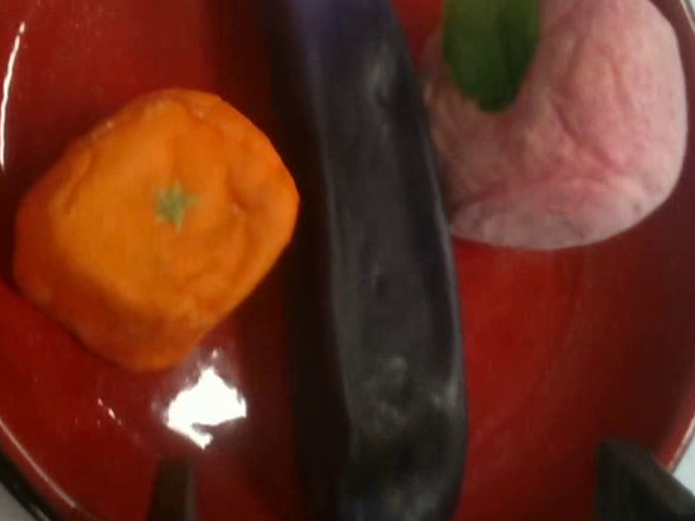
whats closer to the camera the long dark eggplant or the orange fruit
The orange fruit.
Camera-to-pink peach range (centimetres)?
21.6 centimetres.
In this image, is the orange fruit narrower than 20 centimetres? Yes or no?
Yes.
